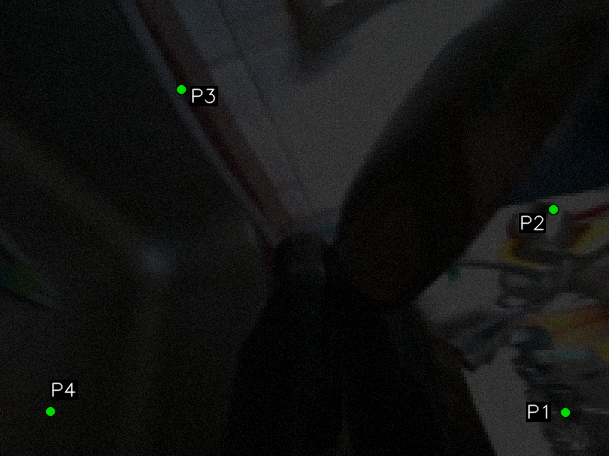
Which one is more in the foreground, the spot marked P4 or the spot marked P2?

The spot marked P4

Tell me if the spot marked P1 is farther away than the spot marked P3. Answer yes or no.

Yes

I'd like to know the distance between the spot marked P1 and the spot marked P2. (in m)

0.339 meters

